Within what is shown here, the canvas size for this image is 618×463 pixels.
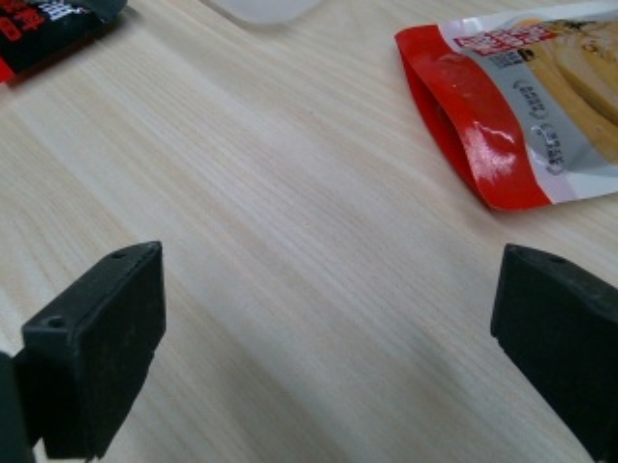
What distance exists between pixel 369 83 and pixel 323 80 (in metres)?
0.02

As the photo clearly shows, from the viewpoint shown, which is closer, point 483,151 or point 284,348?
point 284,348

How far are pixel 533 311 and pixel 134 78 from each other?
16.8 centimetres

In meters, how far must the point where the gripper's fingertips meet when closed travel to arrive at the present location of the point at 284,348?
0.03

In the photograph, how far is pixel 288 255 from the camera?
0.13 metres

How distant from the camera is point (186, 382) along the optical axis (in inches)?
4.50

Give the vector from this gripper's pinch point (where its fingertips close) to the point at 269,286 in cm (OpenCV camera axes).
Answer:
(-1.5, 1.0, 1.6)

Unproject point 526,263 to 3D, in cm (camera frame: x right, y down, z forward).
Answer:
(4.2, 0.6, 8.4)

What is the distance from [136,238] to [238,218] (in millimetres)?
34

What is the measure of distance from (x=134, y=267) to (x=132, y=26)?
0.521 feet

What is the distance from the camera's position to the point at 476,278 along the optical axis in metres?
0.13

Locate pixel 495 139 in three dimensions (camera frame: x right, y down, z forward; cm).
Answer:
(6.1, -3.0, 14.1)

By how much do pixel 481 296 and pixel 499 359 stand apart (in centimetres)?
1.9

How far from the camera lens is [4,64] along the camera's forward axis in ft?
0.53

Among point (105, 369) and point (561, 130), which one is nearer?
point (105, 369)

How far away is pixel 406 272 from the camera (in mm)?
132

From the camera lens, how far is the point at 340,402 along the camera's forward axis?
0.11m

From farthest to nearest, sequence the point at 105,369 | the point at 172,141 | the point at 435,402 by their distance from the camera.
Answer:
the point at 172,141
the point at 435,402
the point at 105,369

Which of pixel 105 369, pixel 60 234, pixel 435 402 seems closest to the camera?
pixel 105 369

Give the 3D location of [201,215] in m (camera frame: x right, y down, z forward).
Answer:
(-0.036, -0.006, 0.141)

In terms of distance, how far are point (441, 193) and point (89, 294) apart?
115mm

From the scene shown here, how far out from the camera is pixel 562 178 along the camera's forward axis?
140 mm

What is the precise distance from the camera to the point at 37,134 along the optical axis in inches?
6.19

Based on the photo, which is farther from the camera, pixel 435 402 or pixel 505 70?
pixel 505 70

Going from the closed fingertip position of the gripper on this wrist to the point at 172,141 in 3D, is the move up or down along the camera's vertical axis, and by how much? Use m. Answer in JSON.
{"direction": "up", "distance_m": 0.041}

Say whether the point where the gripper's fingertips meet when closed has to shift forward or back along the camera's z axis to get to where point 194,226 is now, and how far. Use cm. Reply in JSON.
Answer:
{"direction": "forward", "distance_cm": 2.6}

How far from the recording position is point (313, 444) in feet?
0.35
